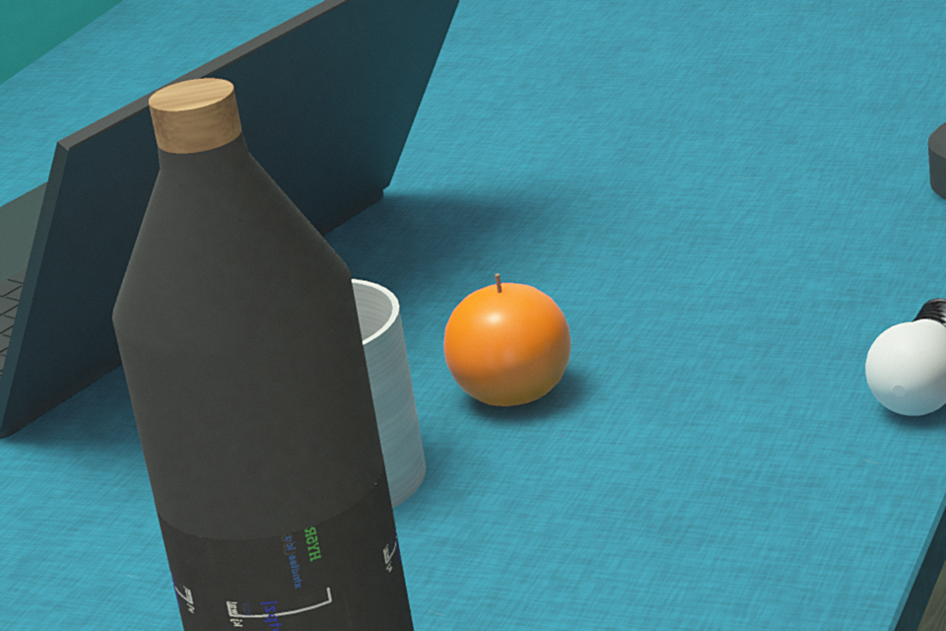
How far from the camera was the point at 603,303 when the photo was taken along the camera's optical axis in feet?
4.330

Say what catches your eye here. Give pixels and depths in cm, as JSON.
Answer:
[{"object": "bottle", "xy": [252, 392], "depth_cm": 80.9}, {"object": "bulb", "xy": [912, 363], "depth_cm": 113.0}]

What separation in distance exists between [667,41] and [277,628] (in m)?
0.923

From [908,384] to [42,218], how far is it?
438 mm

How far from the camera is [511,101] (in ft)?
5.339

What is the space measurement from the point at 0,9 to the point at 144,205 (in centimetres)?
63.9

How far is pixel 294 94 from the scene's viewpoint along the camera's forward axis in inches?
50.72

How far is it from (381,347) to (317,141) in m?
0.274

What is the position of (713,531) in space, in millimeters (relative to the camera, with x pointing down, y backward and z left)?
(102, -1086, -114)

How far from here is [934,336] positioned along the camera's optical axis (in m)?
1.138

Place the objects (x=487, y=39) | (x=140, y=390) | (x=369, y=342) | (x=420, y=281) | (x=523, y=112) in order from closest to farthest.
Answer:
(x=140, y=390)
(x=369, y=342)
(x=420, y=281)
(x=523, y=112)
(x=487, y=39)

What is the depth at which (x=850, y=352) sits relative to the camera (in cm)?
122.6

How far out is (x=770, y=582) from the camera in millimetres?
1042

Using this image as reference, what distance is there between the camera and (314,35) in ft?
4.137

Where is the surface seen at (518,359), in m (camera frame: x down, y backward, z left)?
(0.023, -1.189, -0.024)

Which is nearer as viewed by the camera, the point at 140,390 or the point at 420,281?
the point at 140,390

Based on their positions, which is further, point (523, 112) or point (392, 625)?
point (523, 112)

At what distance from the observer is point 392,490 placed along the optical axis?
3.751 ft
